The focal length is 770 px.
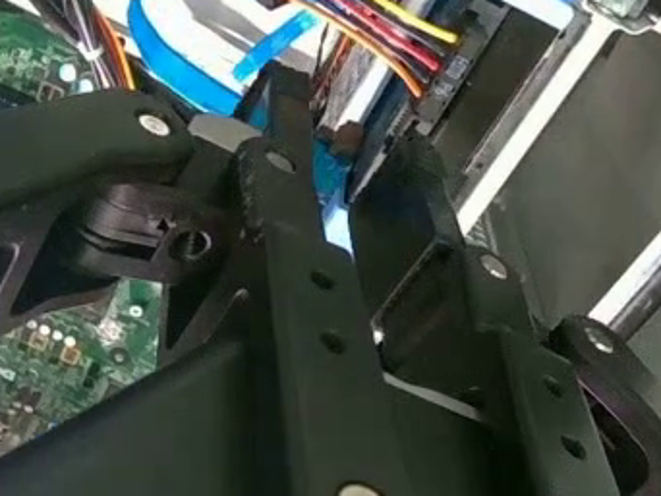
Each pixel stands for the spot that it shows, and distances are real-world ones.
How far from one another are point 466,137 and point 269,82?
0.07m

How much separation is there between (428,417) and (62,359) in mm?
365

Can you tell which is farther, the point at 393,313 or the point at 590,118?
the point at 590,118

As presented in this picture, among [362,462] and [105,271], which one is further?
[105,271]

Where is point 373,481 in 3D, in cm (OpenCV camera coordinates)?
(0.4, 2.0, 6.8)

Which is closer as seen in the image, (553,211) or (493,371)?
(493,371)

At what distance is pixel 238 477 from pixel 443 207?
3.06 inches

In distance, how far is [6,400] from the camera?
441 millimetres

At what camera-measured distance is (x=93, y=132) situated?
9.9cm

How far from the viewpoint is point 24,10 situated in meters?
0.33

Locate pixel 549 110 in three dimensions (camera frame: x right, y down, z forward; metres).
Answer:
(0.053, -0.033, 0.186)

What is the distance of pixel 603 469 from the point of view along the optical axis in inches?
3.44

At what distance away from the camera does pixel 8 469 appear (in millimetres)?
62

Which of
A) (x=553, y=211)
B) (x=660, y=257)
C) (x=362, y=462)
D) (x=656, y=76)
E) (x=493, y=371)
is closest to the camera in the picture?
(x=362, y=462)

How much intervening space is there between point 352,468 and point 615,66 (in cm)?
26.9

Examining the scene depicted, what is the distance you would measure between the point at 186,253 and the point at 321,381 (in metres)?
0.04

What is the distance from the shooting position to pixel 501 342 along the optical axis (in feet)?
0.33

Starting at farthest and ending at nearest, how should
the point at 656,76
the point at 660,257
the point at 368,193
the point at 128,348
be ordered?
the point at 128,348, the point at 656,76, the point at 660,257, the point at 368,193

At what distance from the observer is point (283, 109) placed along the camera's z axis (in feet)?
0.45

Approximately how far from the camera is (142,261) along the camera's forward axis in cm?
10.9

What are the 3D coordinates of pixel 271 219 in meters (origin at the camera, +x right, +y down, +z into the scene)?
(-0.008, -0.004, 0.102)

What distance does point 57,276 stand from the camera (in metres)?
0.10

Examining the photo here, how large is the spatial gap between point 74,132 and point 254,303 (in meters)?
0.03
